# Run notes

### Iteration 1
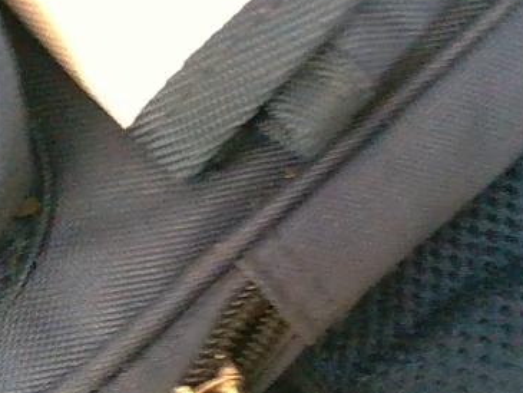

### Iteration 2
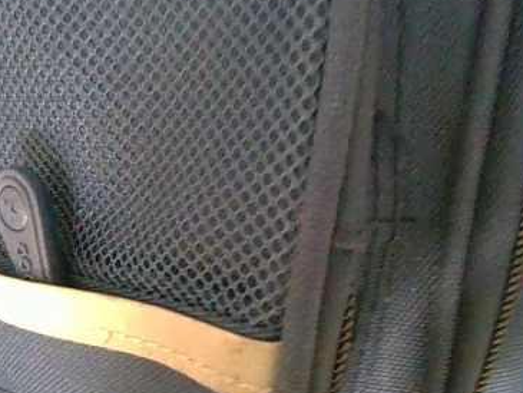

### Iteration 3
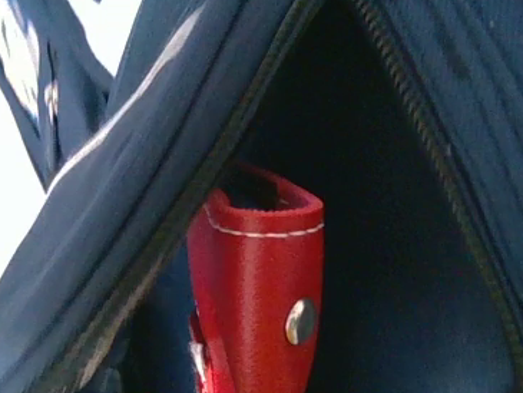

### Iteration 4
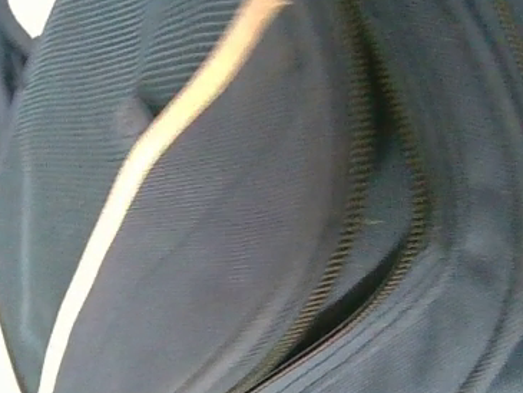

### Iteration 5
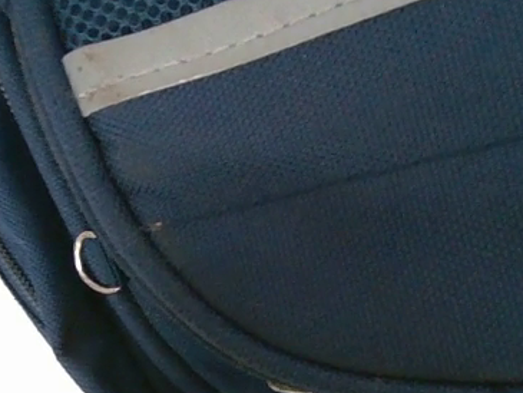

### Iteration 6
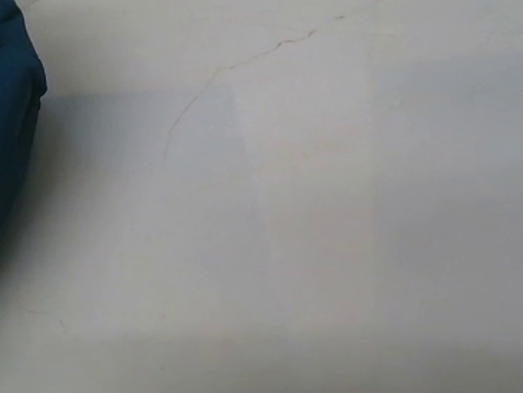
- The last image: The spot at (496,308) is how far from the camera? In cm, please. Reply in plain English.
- 18 cm.
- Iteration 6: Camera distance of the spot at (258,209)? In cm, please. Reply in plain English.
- Its depth is about 22 cm.
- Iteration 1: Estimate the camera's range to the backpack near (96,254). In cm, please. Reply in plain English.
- 8 cm from the camera.
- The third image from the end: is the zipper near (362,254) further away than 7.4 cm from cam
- yes
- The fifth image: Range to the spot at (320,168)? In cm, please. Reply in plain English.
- Roughly 8 cm.
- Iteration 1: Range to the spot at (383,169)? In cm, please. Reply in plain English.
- It's roughly 9 cm from the lens.
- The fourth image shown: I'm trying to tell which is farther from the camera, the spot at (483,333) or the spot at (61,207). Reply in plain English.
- The spot at (61,207), I'd say.
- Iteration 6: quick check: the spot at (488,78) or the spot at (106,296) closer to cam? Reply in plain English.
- That would be the spot at (106,296).
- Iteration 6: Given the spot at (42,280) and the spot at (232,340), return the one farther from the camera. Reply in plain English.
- the spot at (42,280)
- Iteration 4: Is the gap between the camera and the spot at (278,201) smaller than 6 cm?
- no
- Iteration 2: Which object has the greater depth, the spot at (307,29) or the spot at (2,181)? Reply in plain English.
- The spot at (2,181) is the farther one.
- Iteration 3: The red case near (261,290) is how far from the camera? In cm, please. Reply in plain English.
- 8 cm or so.
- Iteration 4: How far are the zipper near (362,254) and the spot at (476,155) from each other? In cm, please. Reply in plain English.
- Straight line: 3 cm.
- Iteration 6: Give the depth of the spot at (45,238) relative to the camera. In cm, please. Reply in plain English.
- The depth is 23 cm.
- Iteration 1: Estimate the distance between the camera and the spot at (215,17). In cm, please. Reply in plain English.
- Somewhere near 9 cm.
